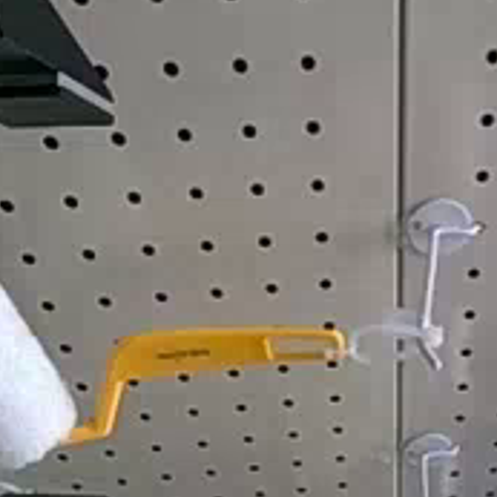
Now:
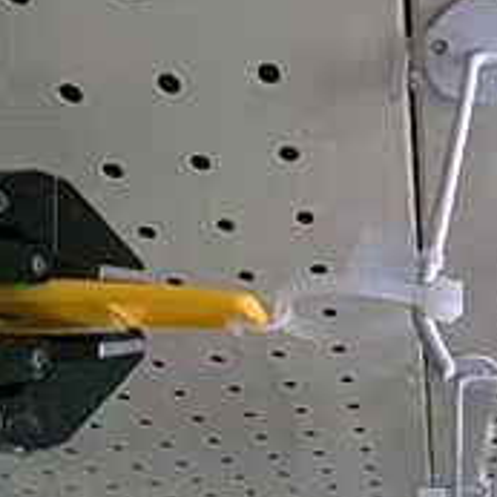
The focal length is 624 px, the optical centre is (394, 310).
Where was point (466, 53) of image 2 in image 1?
[431, 228]
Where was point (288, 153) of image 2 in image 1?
[325, 283]
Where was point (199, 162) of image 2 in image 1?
[271, 288]
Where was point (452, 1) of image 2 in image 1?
[423, 202]
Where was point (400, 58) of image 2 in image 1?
[394, 230]
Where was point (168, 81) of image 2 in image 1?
[264, 241]
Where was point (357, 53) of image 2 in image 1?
[372, 227]
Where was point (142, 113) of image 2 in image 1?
[245, 258]
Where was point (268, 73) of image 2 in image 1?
[322, 237]
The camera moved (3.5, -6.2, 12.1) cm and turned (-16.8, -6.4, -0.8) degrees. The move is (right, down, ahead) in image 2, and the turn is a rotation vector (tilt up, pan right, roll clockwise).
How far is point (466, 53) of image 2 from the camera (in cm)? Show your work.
In image 1: (431, 228)
Lens distortion: small
Corrected for the turn = (431, 228) rotated by (16.8, 6.4, 0.8) degrees = (511, 27)
Disparity in x = 511 - 466 = 45 px
Pixels from centre = 511 - 394 = 117 px
Depth = (focal length × move right - pixels from centre × move ahead) / disparity = (624 × 3.5 - 117 × 12.1) / 45 = (2184 - 1415.7) / 45 = 768.3 / 45 = 17.1 cm
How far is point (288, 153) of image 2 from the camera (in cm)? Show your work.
In image 1: (325, 283)
Lens distortion: small
Corrected for the turn = (325, 283) rotated by (16.8, 6.4, 0.8) degrees = (395, 92)
Disparity in x = 395 - 288 = 107 px
Pixels from centre = 395 - 394 = 1 px
Depth = (focal length × move right - pixels from centre × move ahead) / disparity = (624 × 3.5 - 1 × 12.1) / 107 = (2184 - 12.1) / 107 = 2171.9 / 107 = 20.3 cm
